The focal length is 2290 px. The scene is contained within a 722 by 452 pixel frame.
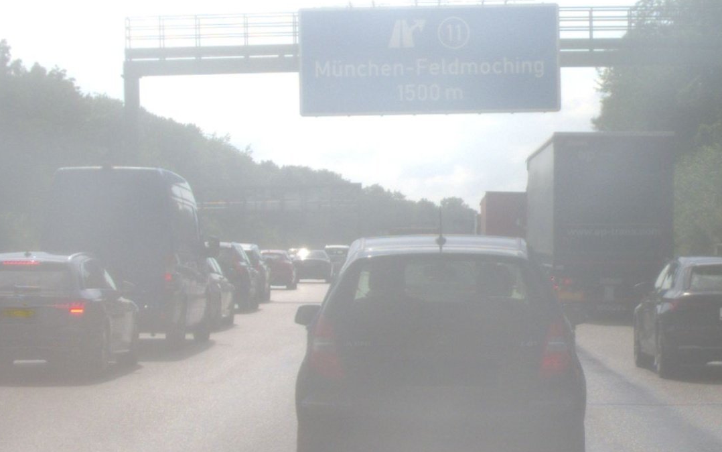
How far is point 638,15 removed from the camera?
70.0m

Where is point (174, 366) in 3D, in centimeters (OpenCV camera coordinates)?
(-233, 175, 2878)

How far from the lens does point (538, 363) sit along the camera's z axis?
13.3 m

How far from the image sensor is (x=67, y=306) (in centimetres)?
2549

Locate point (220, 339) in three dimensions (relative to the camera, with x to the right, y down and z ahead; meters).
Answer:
(-2.00, 1.60, 32.72)

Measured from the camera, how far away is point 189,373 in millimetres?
27449

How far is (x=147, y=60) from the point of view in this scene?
71199 millimetres

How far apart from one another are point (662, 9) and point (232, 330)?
36232 millimetres

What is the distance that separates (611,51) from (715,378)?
45133 mm

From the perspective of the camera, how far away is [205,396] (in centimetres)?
2355

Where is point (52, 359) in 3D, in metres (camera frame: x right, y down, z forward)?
(-3.42, 1.47, 25.60)

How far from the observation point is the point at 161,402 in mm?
22429

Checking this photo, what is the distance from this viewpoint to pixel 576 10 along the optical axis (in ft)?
231

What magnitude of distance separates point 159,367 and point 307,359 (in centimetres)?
1564

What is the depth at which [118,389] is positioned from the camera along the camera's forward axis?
25.5 metres
